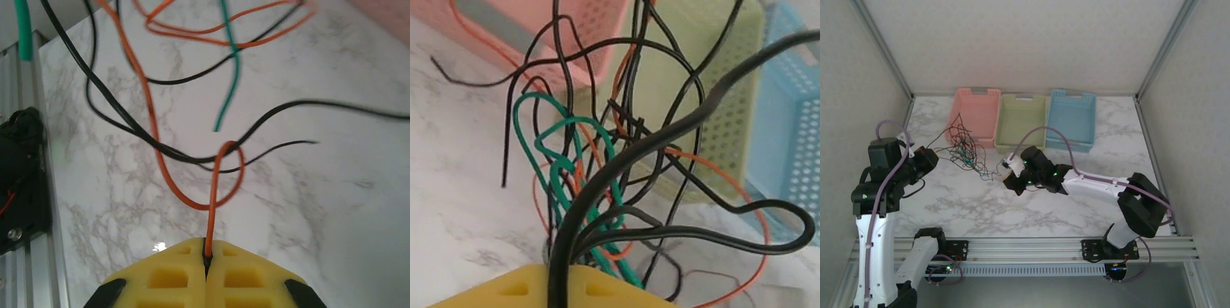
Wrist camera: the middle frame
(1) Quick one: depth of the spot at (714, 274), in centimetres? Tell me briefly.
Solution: The camera sees the spot at (714, 274) at a depth of 58.8 centimetres.
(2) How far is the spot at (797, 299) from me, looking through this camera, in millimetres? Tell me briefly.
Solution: The spot at (797, 299) has a depth from the camera of 274 millimetres.
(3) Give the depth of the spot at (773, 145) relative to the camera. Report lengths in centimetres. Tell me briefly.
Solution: From the lens, the spot at (773, 145) is about 72.8 centimetres away.
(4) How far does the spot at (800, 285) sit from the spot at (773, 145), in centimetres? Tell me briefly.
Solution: The straight-line distance between the spot at (773, 145) and the spot at (800, 285) is 21.5 centimetres.
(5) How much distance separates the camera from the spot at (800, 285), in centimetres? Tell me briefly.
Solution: In this image, the depth of the spot at (800, 285) is roughly 71.8 centimetres.
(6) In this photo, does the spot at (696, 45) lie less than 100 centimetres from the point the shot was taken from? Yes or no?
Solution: Yes.
